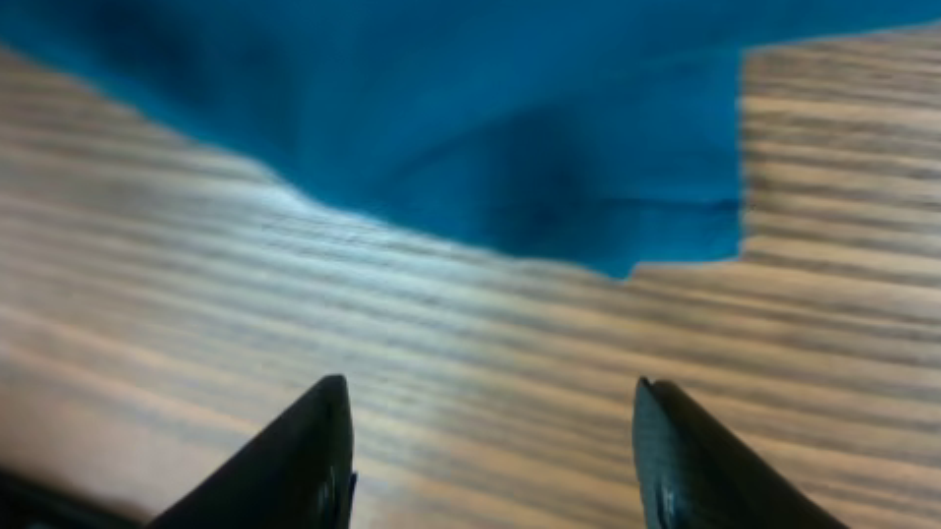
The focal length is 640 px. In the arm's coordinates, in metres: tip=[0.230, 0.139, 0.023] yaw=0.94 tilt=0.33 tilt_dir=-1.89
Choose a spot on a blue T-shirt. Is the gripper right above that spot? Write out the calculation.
Blue T-shirt: pixel (438, 8)
Going straight down, the gripper lands at: (562, 270)
Error right in the image ≈ -0.023 m
Error up in the image ≈ 0.048 m
Image right, in the arm's axes = (cos(yaw), sin(yaw)) = (cos(0.94), sin(0.94)) = (0.590, 0.808)
Image up, in the arm's axes = (-sin(yaw), cos(yaw)) = (-0.808, 0.590)
Move = error right · image right + error up · image up = -0.023 · (0.590, 0.808) + 0.048 · (-0.808, 0.590) = (-0.052, 0.010) m
New position = tip + move = (0.230, 0.139) + (-0.052, 0.010) = (0.178, 0.149) m
Distance to move = √((-0.052)² + 0.010²) = 0.053 m
Lined up (within 0.02 m)? 0.053 ≥ 0.02, so no
